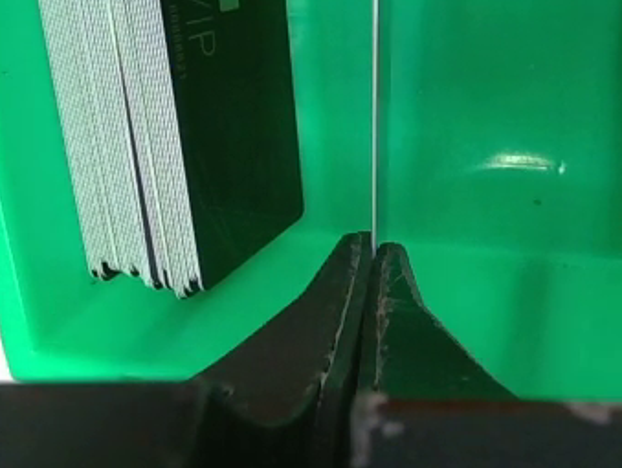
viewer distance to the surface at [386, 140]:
21.5 cm
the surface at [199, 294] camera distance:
20.2 cm
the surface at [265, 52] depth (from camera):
20.2 cm
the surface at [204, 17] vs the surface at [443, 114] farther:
the surface at [443, 114]
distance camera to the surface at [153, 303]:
19.8 cm
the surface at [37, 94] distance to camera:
17.7 cm
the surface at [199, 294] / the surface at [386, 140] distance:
7.0 cm
